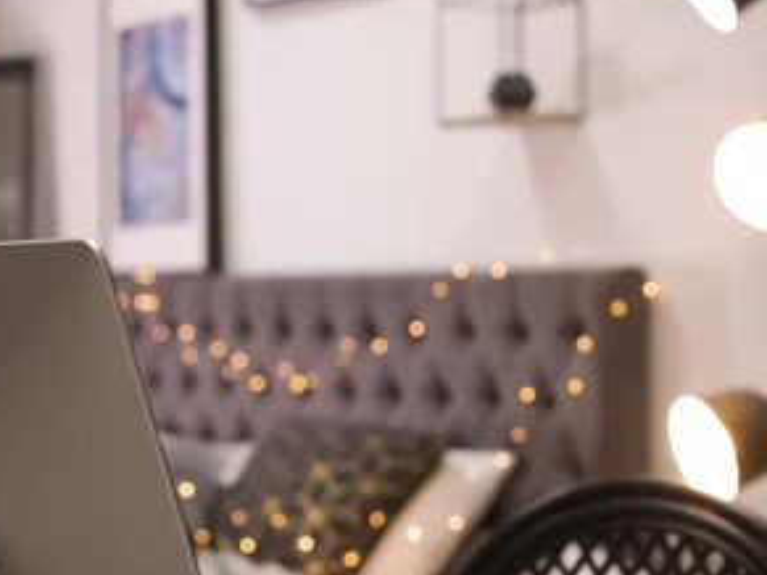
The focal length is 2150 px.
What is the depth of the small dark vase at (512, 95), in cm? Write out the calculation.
Endpoints: (487, 92), (537, 92)
Actual size: about 8.8 cm
Size in pixels = 537 - 487 = 50 px
Depth = focal length * actual size / size in pixels = 2150 * 8.8 / 50 = 378.4 cm
